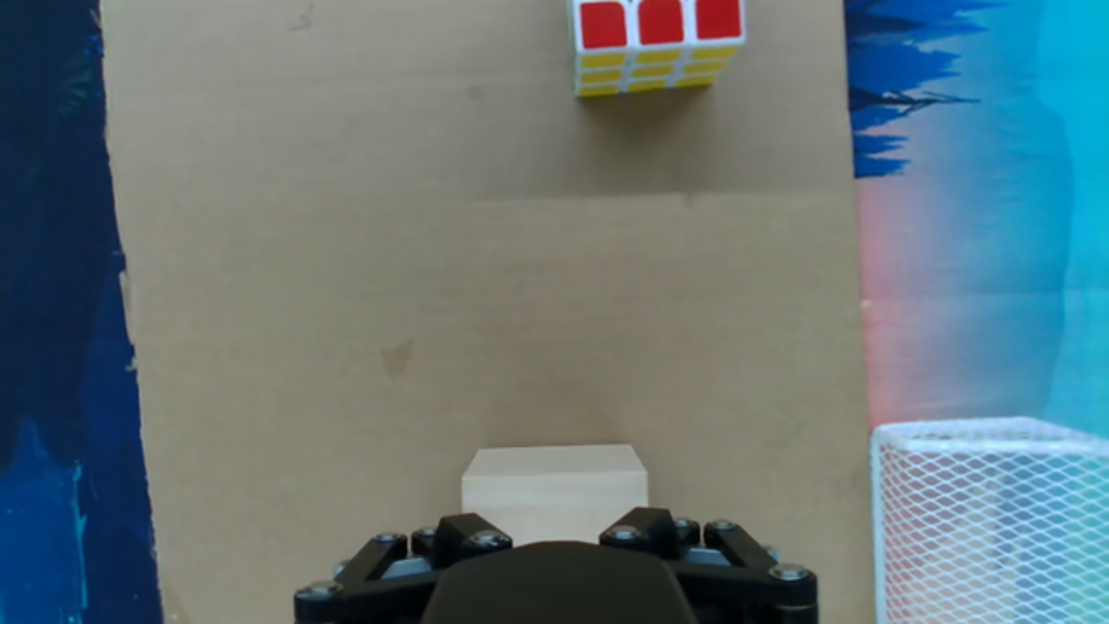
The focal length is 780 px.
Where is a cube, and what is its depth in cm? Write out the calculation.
Location: (652, 44)
Edges: (574, 48), (737, 48)
Apparent size = 737 - 574 = 163 px
Real size ≈ 5.4 cm
Depth = focal length * real size / apparent size = 780 * 5.4 / 163 = 25.8 cm
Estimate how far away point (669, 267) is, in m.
0.31
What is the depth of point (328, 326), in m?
0.31
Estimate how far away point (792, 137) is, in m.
0.31
